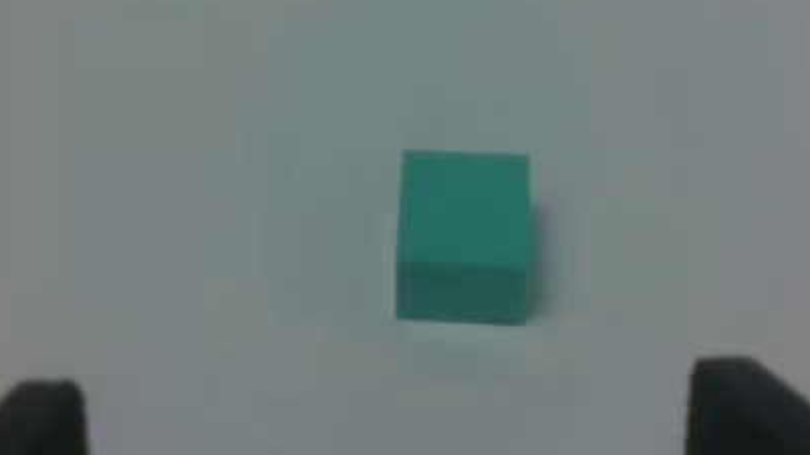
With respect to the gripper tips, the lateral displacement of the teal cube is 0.043 m to the right.
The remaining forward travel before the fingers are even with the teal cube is 0.226 m.
